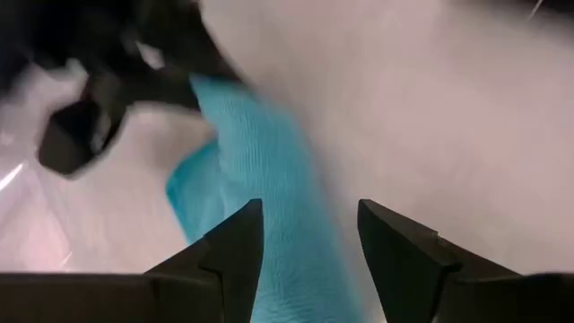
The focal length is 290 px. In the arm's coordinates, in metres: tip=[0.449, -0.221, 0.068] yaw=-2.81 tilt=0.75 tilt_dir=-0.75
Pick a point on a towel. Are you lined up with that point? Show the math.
Towel: at (270, 170)
Spot straight below the gripper: (351, 227)
Gap right in the image ≈ -0.041 m
Gap up in the image ≈ 0.033 m
Image right, in the arm's axes = (cos(yaw), sin(yaw)) = (cos(-2.81), sin(-2.81)) = (-0.946, -0.326)
Image up, in the arm's axes = (-sin(yaw), cos(yaw)) = (0.326, -0.946)
Move = gap right · image right + gap up · image up = -0.041 · (-0.946, -0.326) + 0.033 · (0.326, -0.946) = (0.050, -0.018) m
New position = tip + move = (0.449, -0.221) + (0.050, -0.018) = (0.499, -0.239) m
Distance to move = √(0.050² + (-0.018)²) = 0.053 m
Lined up (within 0.02 m)? 0.053 ≥ 0.02, so no
